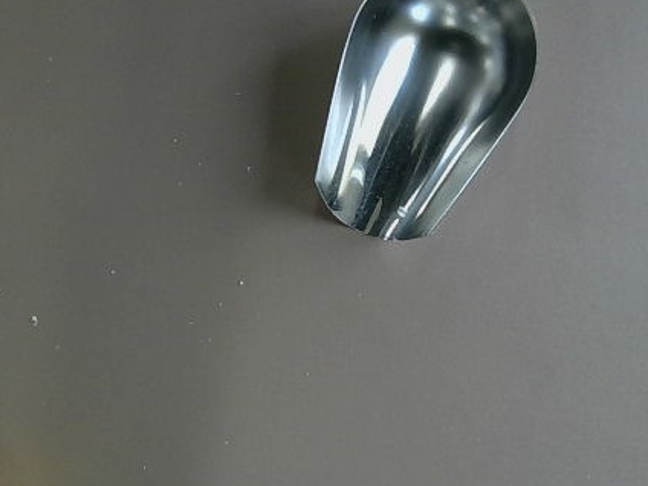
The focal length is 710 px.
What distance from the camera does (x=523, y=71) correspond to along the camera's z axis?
14.02 inches

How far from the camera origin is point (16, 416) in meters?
0.39

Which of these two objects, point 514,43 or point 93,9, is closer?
point 514,43

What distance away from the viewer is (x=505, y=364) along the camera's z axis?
387 mm

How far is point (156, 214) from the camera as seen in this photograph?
395 millimetres

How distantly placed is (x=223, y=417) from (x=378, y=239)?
12.9 cm

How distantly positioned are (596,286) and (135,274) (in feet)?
0.84

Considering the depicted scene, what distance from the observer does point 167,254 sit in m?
0.39

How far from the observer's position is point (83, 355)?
0.39 metres

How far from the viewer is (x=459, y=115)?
0.37 meters

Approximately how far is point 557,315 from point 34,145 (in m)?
0.30

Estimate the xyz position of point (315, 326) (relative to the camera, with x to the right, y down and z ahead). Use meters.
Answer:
(-0.004, 0.046, 0.390)

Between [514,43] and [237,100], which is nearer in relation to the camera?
[514,43]

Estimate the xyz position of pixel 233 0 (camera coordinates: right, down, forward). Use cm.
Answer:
(-5.1, -13.6, 39.9)

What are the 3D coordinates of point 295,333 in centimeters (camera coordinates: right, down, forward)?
(-1.5, 5.0, 39.0)

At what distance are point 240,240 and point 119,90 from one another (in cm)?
10.7

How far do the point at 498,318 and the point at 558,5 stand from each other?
7.11 inches

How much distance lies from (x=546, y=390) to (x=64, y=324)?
267 millimetres

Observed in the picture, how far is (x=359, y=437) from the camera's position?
1.270 feet

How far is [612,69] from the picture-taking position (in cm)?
39.1
